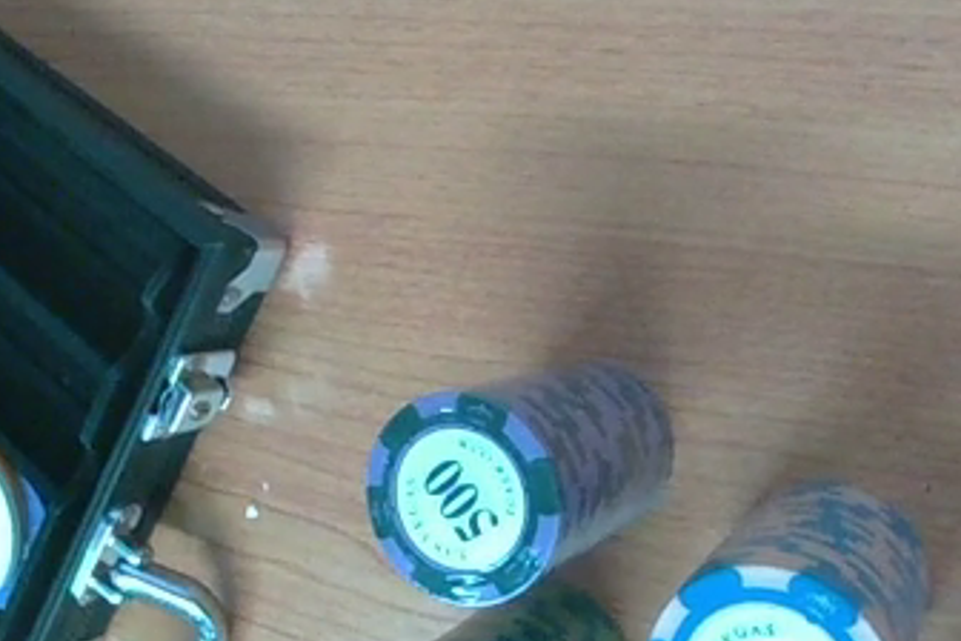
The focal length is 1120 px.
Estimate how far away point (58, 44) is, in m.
0.35
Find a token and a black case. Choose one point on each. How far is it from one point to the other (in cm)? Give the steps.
Token: pixel (499, 482), depth ≈ 20.2 cm
Black case: pixel (55, 281), depth ≈ 33.8 cm
Difference across the image ≈ 12.7 cm
Depth difference = 33.8 - 20.2 = 13.6 cm
Total distance = √(difference across the image² + depth difference²) = √(12.7² + 13.6²) = 18.6 cm
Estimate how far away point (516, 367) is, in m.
0.27
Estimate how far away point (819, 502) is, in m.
0.22
